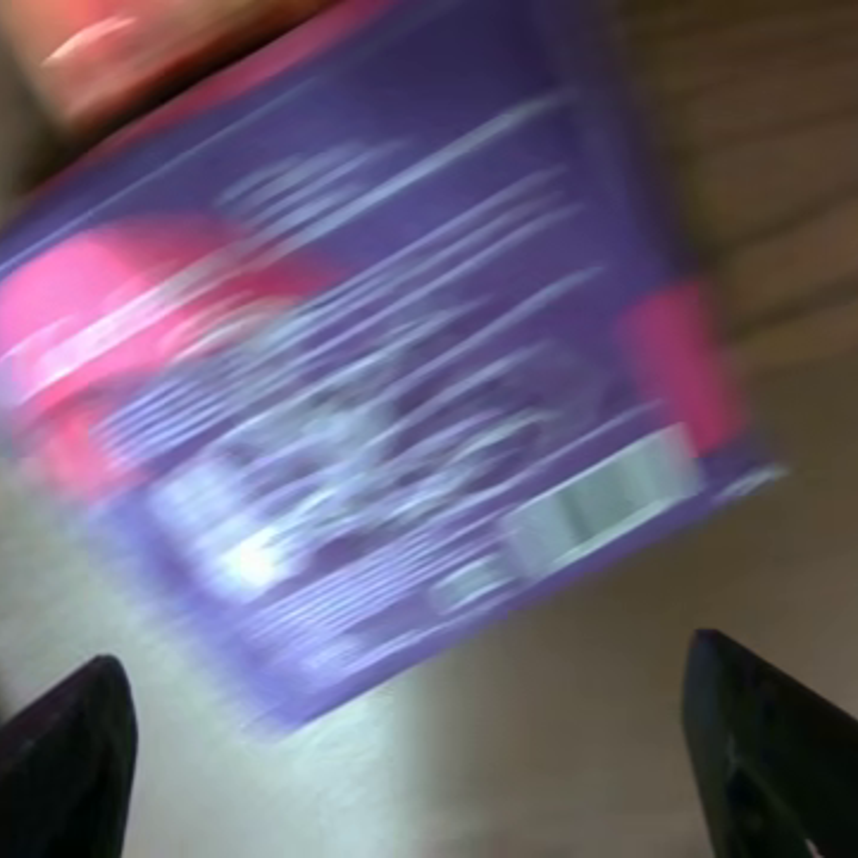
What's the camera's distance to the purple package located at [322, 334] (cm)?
approx. 13.5 cm
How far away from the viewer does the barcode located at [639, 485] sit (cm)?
approx. 15.4 cm
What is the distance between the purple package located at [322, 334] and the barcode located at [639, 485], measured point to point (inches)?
approx. 2.8 in
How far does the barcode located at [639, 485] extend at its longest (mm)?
approx. 39 mm
